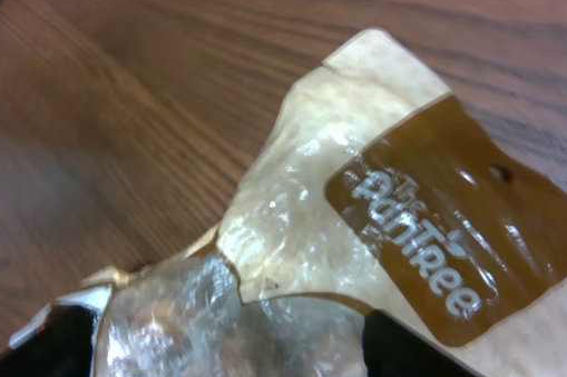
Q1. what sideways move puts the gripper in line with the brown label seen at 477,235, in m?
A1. 0.078m right

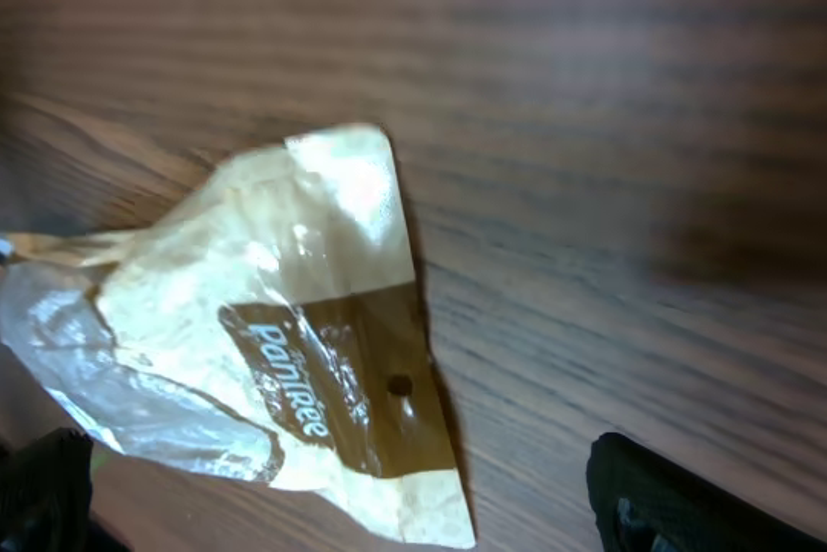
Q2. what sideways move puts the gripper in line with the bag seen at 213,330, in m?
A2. 0.045m left

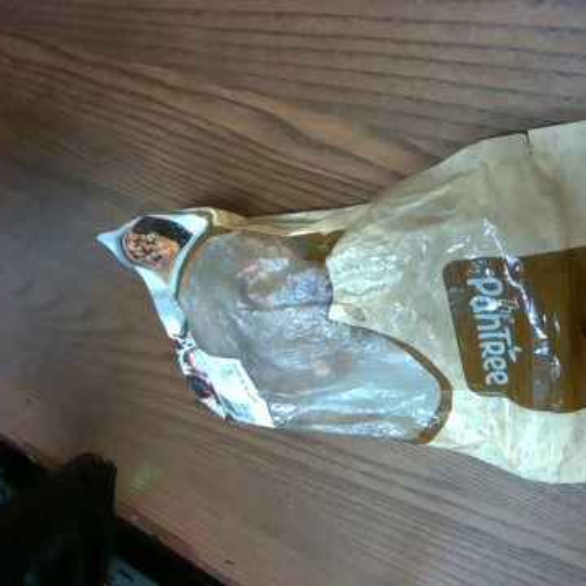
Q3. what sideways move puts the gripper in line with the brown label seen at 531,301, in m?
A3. 0.059m right

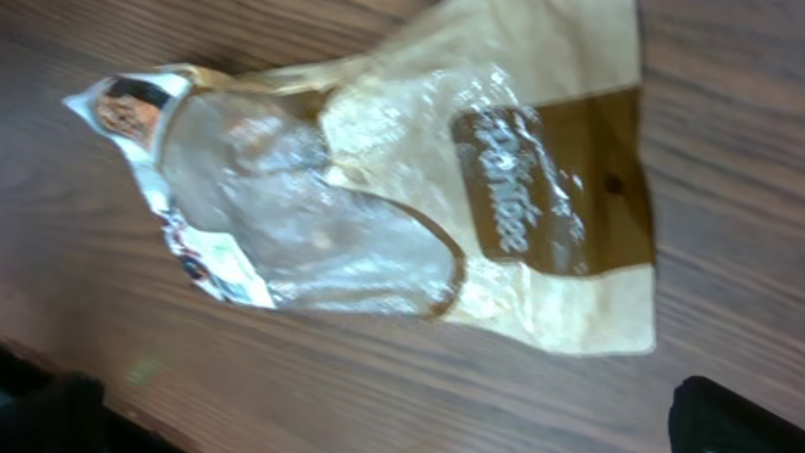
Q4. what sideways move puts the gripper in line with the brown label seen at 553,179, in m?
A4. 0.053m right

